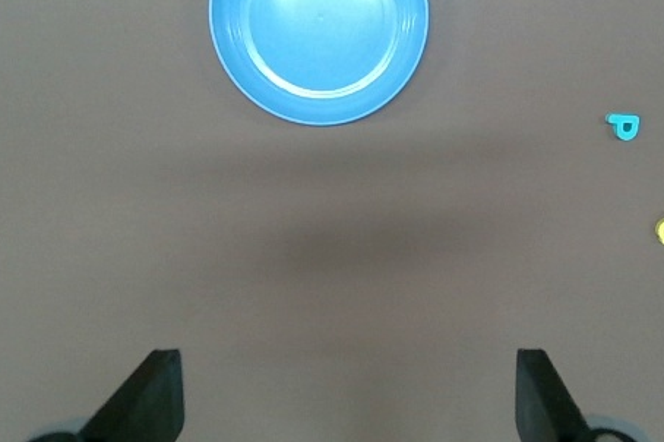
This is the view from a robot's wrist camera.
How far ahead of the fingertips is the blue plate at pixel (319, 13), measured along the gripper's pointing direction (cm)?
Approx. 38.1 centimetres.
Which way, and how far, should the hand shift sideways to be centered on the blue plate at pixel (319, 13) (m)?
About 0.053 metres left, I think.
